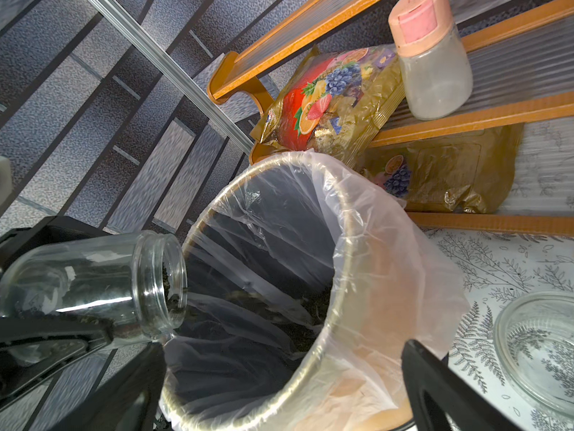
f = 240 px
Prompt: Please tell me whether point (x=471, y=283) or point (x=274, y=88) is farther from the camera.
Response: point (x=274, y=88)

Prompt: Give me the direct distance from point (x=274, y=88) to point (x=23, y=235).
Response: 626 millimetres

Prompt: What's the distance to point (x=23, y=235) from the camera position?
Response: 178 millimetres

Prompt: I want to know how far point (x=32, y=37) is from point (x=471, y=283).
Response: 929 millimetres

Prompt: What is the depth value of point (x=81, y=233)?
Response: 193 millimetres

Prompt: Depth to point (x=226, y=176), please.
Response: 880 millimetres

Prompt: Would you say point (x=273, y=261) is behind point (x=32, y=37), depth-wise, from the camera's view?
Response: no

